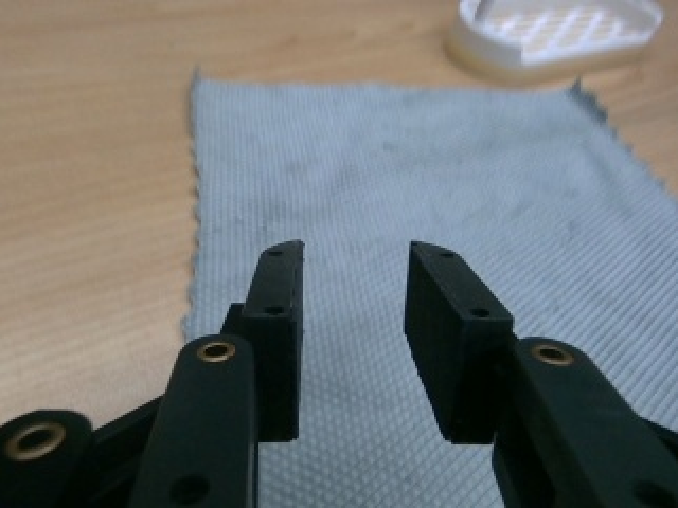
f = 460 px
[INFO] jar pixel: Not in this picture.
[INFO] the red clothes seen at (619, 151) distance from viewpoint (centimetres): Not found.
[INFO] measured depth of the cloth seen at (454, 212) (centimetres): 22.5
